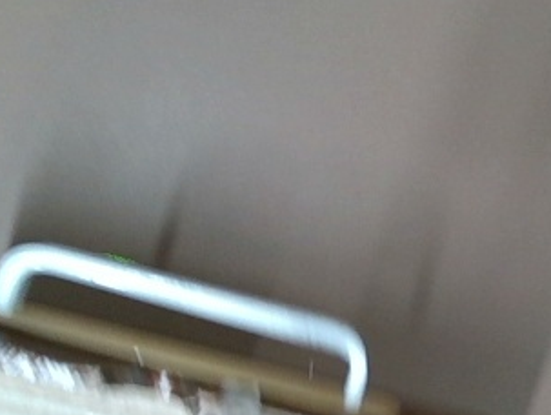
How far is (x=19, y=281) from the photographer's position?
32.0 centimetres

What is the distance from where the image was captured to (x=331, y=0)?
0.45 meters

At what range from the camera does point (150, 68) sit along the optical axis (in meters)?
0.46

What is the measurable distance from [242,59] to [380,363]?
21.8 centimetres

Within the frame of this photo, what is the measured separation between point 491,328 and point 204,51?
0.851 ft

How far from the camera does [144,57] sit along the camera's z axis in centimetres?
45.9

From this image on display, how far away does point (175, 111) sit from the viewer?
461mm

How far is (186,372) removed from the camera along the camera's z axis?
303 millimetres

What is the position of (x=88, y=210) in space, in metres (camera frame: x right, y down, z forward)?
(-0.119, 0.003, 0.471)

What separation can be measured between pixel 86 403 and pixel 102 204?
0.502ft

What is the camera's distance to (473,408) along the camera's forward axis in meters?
0.46

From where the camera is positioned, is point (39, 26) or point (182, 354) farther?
point (39, 26)

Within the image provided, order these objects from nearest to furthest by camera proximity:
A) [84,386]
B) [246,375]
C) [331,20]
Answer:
[84,386] → [246,375] → [331,20]

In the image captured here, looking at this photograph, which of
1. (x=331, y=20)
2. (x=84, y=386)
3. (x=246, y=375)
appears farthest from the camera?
(x=331, y=20)

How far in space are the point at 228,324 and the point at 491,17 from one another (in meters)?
0.26

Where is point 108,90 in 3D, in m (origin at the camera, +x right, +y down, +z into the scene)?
(-0.104, -0.073, 0.463)

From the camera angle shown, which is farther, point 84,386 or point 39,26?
point 39,26

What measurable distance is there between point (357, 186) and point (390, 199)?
0.02m

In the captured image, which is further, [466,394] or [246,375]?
[466,394]

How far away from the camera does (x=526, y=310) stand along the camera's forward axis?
0.45 metres

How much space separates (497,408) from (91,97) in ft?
1.10

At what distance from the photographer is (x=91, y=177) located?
0.47 metres

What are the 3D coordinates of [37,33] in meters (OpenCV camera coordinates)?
(-0.146, -0.107, 0.463)
